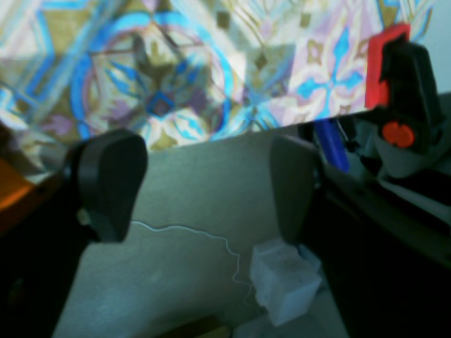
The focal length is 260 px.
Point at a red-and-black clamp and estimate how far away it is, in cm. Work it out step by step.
Pixel: (401, 95)
Edge pixels: (383, 31), (411, 150)
Size in the image = sqrt((411 - 383)^2 + (150 - 31)^2) = 122 px
Physical size ≈ 8.9 cm
Distance from the camera = focal length * physical size / size in the image = 260 * 8.9 / 122 = 19.0 cm
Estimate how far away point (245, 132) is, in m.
0.168
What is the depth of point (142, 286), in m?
1.377
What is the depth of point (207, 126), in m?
0.156
